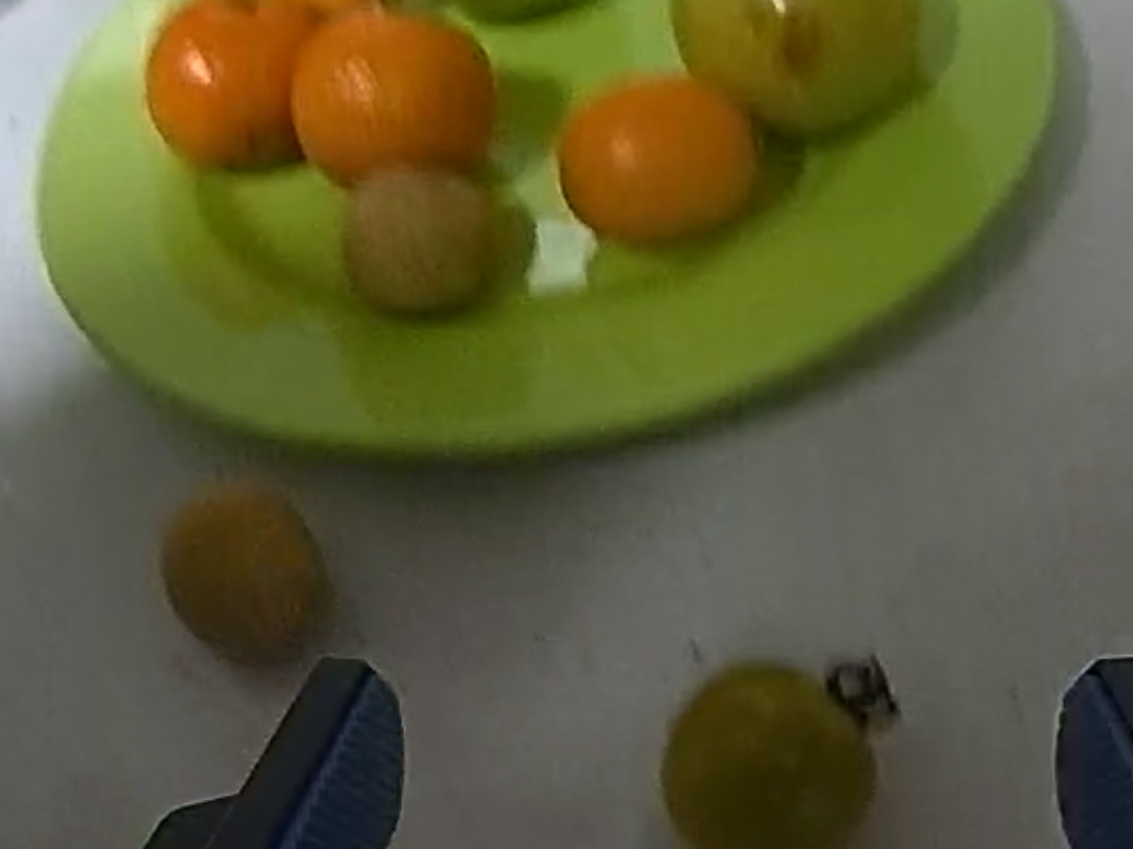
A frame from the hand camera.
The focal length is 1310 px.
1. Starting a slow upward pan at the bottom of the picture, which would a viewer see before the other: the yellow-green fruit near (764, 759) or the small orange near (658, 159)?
the yellow-green fruit
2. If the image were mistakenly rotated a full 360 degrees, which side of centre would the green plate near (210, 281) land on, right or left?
left
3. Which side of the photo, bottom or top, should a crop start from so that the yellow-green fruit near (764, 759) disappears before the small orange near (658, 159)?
bottom
